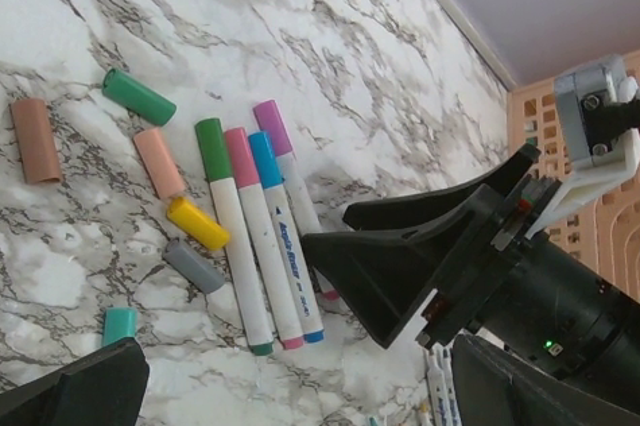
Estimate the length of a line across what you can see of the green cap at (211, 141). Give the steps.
Actual span ~ 3.0 cm
Endpoints: (205, 119), (221, 179)
Apparent span = sqrt((221 - 205)**2 + (179 - 119)**2) = 62 px
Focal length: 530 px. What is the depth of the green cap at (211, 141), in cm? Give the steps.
Distance = focal length * actual span / apparent span = 530 * 3.0 / 62 = 25.6 cm
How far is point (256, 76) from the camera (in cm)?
30.1
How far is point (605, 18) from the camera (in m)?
0.575
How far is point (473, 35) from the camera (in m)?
0.580
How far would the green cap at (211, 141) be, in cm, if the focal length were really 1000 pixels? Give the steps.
Distance = focal length * actual span / apparent span = 1000 * 3.0 / 62 = 48.4 cm
